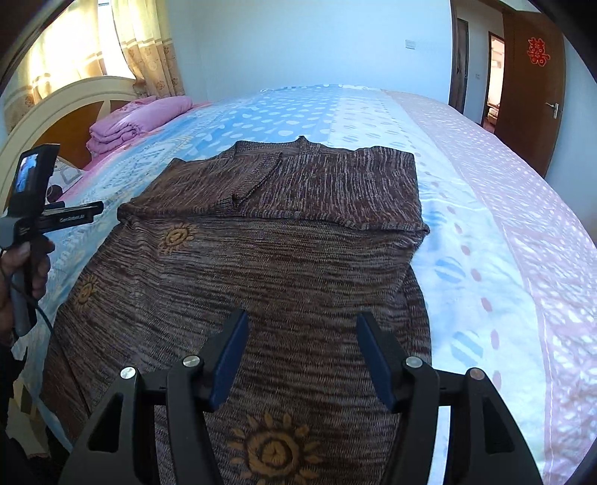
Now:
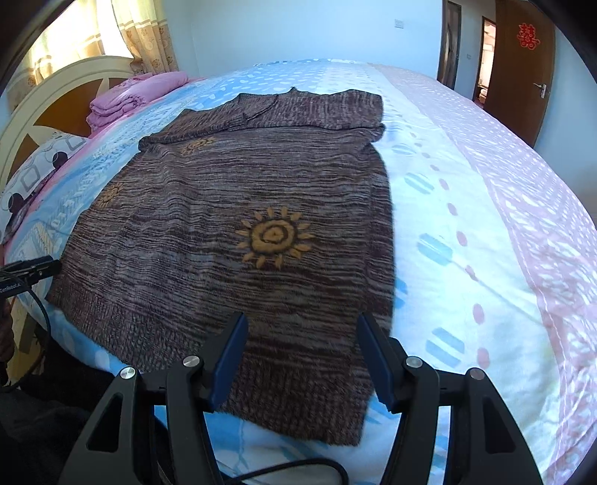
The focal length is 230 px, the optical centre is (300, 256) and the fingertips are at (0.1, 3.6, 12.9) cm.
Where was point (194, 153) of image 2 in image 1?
[172, 257]
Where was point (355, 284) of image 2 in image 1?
out of view
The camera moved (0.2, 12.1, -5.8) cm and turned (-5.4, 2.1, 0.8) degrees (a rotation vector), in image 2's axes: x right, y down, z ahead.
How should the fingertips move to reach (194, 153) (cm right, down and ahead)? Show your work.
Match in image 1: (172, 257)
Lens distortion: too large to triangulate
Depth by eye ≈ 26.0 cm
Right of the camera ≈ -14.1 cm
Down from the camera ≈ -13.8 cm
From the fingertips = (right, down, depth) - fingertips = (-14.1, -13.8, 26.0) - (0.1, 3.6, 12.9) = (-14.2, -17.4, 13.1) cm
Between the fingers? no
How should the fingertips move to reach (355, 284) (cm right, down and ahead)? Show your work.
Match in image 1: out of view, so can't triangulate
Depth by eye ≈ 14.4 cm
Right of the camera = (x - centre x) · depth / focal length = (355 - 300) · 14.4 / 230 = 3.4 cm
Down from the camera = (y - centre y) · depth / focal length = (284 - 256) · 14.4 / 230 = 1.8 cm
From the fingertips = (right, down, depth) - fingertips = (3.4, 1.8, 14.4) - (0.1, 3.6, 12.9) = (3.3, -1.8, 1.5) cm
Between the fingers? no
